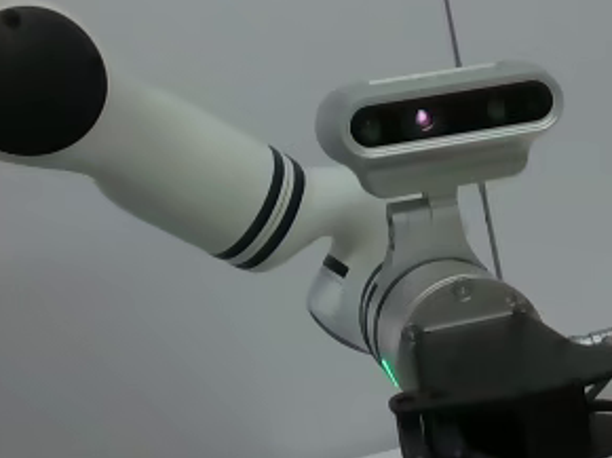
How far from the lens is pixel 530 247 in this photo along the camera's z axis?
0.954m

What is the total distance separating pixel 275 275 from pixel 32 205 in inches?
6.89

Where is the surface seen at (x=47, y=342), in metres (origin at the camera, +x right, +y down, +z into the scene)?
(-0.180, 0.079, 0.928)

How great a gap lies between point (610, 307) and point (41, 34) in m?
0.569

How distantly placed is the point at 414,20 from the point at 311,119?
0.105 metres

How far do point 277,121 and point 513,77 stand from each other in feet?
1.390

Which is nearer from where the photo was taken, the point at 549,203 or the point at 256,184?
the point at 256,184

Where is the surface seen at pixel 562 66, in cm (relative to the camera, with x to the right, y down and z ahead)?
(19.0, -12.0, 93.1)

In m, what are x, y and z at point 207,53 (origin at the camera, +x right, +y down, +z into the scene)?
(-0.070, -0.125, 0.915)

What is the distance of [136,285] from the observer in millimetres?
924

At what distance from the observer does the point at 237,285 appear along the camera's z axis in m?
0.928

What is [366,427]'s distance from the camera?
95.1cm

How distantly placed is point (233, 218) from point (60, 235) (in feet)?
1.117

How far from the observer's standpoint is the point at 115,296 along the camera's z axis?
3.033ft

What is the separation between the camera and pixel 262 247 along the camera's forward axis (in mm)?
620

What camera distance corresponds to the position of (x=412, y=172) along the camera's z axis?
0.529 m

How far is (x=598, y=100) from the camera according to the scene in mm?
937

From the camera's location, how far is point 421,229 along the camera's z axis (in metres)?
0.571

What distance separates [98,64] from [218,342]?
42.1 cm
